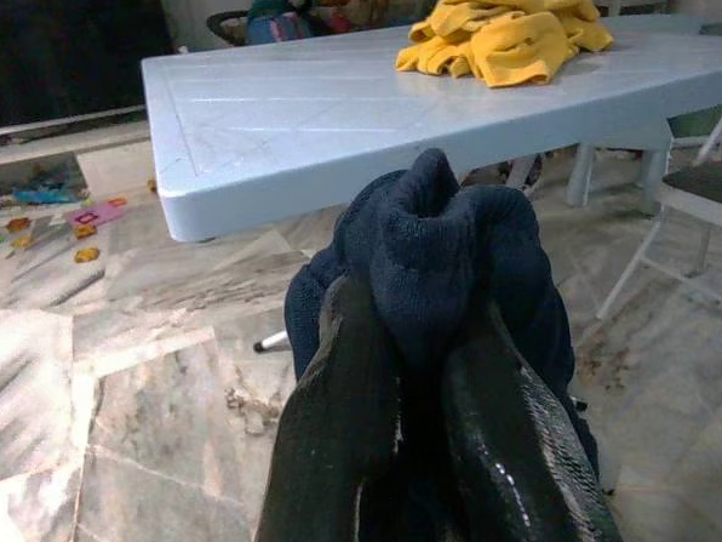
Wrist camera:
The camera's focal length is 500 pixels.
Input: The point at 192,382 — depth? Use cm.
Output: Roughly 118.7 cm.
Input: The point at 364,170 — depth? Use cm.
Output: Roughly 41.2 cm.
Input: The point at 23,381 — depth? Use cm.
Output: Roughly 123.8 cm.
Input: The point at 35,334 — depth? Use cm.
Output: Roughly 139.4 cm.
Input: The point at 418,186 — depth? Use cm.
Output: Roughly 8.1 cm.
